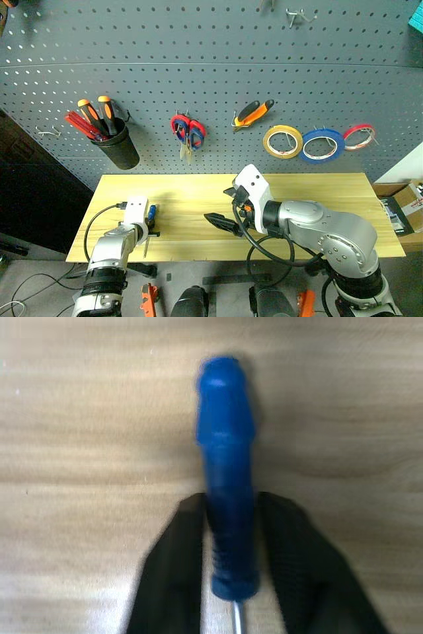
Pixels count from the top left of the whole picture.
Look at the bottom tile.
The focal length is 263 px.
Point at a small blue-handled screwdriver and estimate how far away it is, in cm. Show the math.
Position in the image: (226, 463)
Edge pixels: (224, 356), (229, 599)
Size in the image = sqrt((229 - 224)**2 + (599 - 356)**2) = 243 px
True size ~ 8.7 cm
Distance = focal length * true size / size in the image = 263 * 8.7 / 243 = 9.4 cm
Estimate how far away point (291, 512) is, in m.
0.08
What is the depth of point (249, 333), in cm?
9.9
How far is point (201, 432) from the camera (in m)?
0.09
